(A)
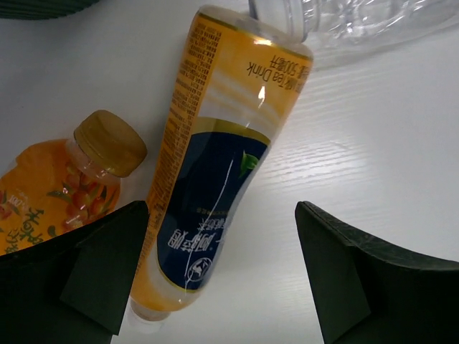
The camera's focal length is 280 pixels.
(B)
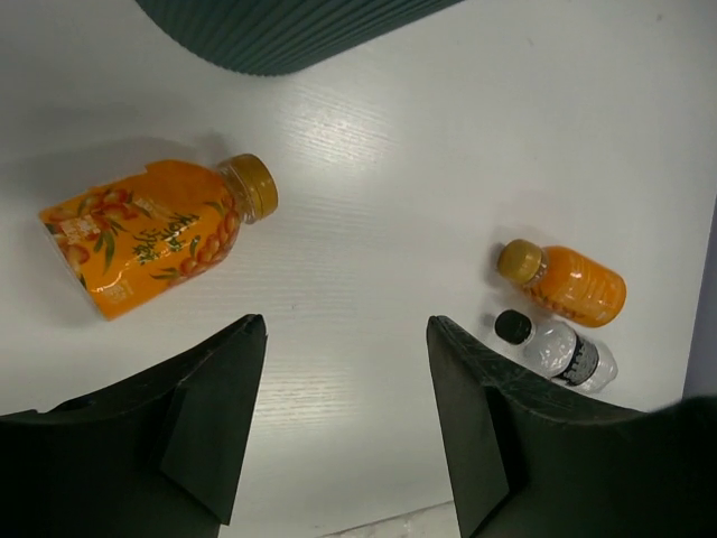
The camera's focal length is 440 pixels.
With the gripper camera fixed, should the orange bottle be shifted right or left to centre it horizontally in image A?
right
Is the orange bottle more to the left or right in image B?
right
